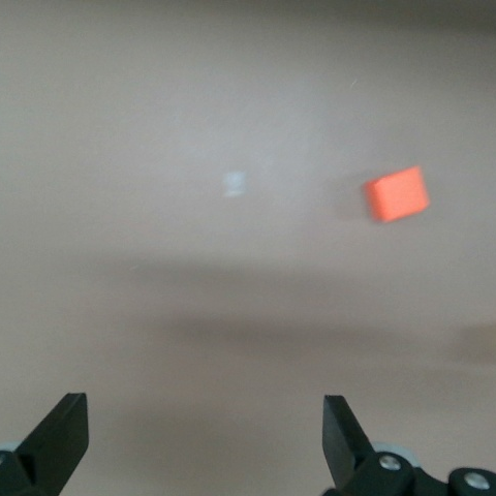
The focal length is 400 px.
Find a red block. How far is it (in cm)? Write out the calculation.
Position in the image: (397, 195)
Edges: (390, 175), (404, 216)
Apparent size = sqrt((404 - 390)^2 + (216 - 175)^2) = 43 px
Actual size: about 5.3 cm
Depth = focal length * actual size / apparent size = 400 * 5.3 / 43 = 49.3 cm
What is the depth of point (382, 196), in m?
0.480
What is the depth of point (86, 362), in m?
0.553
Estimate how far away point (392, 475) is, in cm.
9.9
